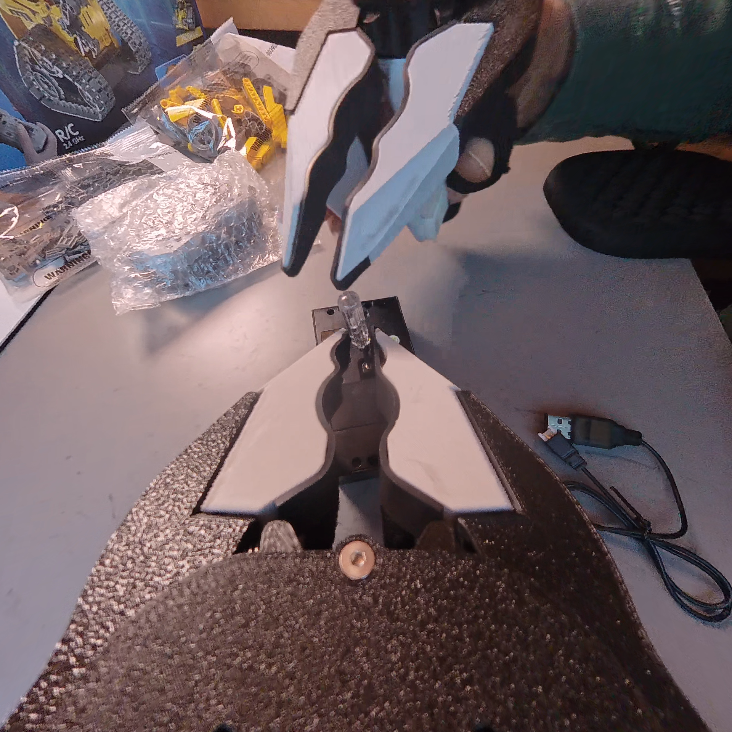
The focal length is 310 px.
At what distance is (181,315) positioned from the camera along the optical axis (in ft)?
0.74

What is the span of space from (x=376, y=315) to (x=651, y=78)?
0.22m

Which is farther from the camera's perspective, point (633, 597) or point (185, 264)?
point (185, 264)

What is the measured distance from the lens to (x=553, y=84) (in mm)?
177

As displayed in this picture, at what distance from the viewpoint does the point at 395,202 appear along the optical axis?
0.346 ft

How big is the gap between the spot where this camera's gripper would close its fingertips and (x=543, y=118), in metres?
0.18

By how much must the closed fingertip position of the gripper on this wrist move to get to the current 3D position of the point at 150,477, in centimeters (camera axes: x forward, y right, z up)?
(1.8, -12.0, -7.6)

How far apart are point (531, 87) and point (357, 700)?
0.25m

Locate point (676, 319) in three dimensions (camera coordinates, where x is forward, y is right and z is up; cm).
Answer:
(21.3, 21.6, 3.2)

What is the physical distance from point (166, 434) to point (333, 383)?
13.8 cm

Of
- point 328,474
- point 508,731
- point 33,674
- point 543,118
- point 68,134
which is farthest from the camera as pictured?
point 68,134

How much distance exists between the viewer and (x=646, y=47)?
178 millimetres

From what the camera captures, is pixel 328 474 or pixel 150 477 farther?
pixel 150 477

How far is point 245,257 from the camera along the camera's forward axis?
239 millimetres

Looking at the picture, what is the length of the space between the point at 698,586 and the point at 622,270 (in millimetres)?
206

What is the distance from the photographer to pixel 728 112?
0.21 m

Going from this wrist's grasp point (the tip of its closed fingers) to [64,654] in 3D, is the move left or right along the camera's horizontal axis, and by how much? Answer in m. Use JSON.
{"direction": "left", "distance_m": 0.044}

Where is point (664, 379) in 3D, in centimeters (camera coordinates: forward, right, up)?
(19.1, 18.6, -0.8)

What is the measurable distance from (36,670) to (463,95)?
0.28 metres

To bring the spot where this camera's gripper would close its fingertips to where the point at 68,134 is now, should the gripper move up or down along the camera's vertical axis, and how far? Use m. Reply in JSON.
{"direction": "up", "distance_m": 0.237}

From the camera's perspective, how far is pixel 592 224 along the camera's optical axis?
0.24 metres

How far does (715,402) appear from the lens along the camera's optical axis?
0.18m

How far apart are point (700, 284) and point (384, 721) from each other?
1.076ft

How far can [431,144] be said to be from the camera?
10.2cm

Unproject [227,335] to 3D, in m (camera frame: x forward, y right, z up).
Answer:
(0.217, -0.098, 0.022)

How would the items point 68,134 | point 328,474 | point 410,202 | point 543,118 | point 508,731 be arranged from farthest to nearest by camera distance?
point 68,134
point 543,118
point 410,202
point 328,474
point 508,731

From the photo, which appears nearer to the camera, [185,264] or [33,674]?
[33,674]
